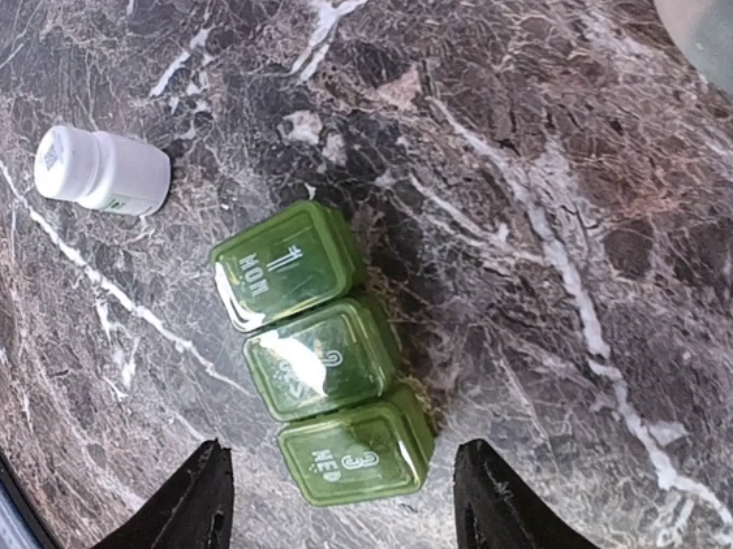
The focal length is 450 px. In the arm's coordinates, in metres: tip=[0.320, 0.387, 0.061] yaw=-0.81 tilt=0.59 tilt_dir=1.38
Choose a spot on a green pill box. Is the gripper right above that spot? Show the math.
Green pill box: pixel (294, 262)
Going straight down, the gripper lands at: (370, 432)
Error right in the picture: about -0.021 m
Error up in the picture: about 0.046 m
Picture right, in the arm's axes = (cos(yaw), sin(yaw)) = (cos(-0.81), sin(-0.81)) = (0.689, -0.724)
Picture up, in the arm's axes = (-sin(yaw), cos(yaw)) = (0.724, 0.689)
Move = error right * picture right + error up * picture up = -0.021 * (0.689, -0.724) + 0.046 * (0.724, 0.689) = (0.019, 0.047) m
New position = tip + move = (0.320, 0.387) + (0.019, 0.047) = (0.339, 0.434) m
Distance to move = sqrt(0.019^2 + 0.047^2) = 0.051 m
Lined up (within 0.02 m)? 0.051 >= 0.02, so no
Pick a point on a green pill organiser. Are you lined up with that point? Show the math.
Green pill organiser: pixel (326, 361)
Going straight down, the gripper lands at: (370, 432)
Error right in the picture: about -0.012 m
Error up in the picture: about 0.019 m
Picture right, in the arm's axes = (cos(yaw), sin(yaw)) = (cos(-0.81), sin(-0.81)) = (0.689, -0.724)
Picture up, in the arm's axes = (-sin(yaw), cos(yaw)) = (0.724, 0.689)
Move = error right * picture right + error up * picture up = -0.012 * (0.689, -0.724) + 0.019 * (0.724, 0.689) = (0.005, 0.022) m
New position = tip + move = (0.320, 0.387) + (0.005, 0.022) = (0.325, 0.409) m
Distance to move = sqrt(0.005^2 + 0.022^2) = 0.023 m
Lined up (within 0.02 m)? 0.023 >= 0.02, so no
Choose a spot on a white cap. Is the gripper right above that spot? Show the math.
White cap: pixel (65, 168)
Going straight down, the gripper lands at: (370, 432)
Error right in the picture: about -0.095 m
Error up in the picture: about 0.076 m
Picture right, in the arm's axes = (cos(yaw), sin(yaw)) = (cos(-0.81), sin(-0.81)) = (0.689, -0.724)
Picture up, in the arm's axes = (-sin(yaw), cos(yaw)) = (0.724, 0.689)
Move = error right * picture right + error up * picture up = -0.095 * (0.689, -0.724) + 0.076 * (0.724, 0.689) = (-0.010, 0.121) m
New position = tip + move = (0.320, 0.387) + (-0.010, 0.121) = (0.310, 0.508) m
Distance to move = sqrt((-0.010)^2 + 0.121^2) = 0.121 m
Lined up (within 0.02 m)? 0.121 >= 0.02, so no
